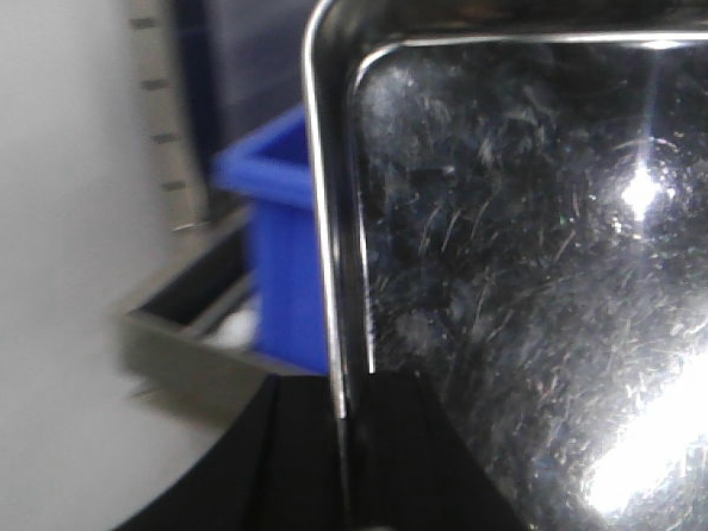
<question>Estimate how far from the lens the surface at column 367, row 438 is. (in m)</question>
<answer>0.087 m</answer>
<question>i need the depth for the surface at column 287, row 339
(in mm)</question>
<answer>456 mm</answer>
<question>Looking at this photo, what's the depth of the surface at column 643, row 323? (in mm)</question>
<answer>150 mm</answer>
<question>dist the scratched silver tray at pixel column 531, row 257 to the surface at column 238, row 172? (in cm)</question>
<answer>26.9 cm</answer>
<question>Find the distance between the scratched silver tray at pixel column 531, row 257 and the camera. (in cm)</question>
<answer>15.6 cm</answer>
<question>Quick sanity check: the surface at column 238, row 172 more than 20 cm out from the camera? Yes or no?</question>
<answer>yes</answer>
